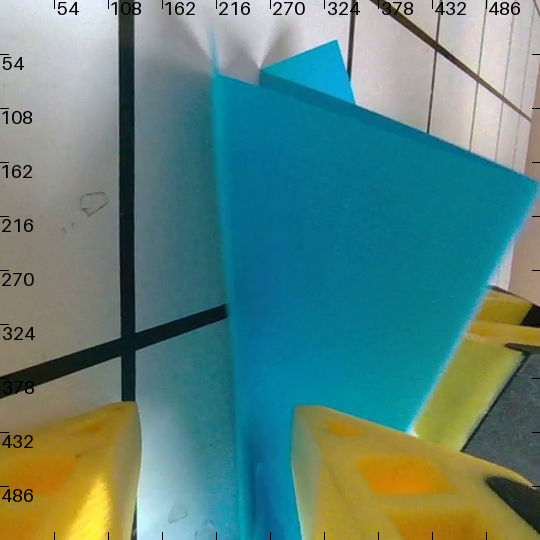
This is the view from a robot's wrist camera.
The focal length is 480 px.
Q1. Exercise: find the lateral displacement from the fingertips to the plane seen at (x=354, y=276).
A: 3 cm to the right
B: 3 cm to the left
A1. A: 3 cm to the right

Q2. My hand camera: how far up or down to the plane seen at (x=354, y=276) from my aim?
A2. 2 cm up

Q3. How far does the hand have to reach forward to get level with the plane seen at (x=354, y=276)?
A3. 3 cm

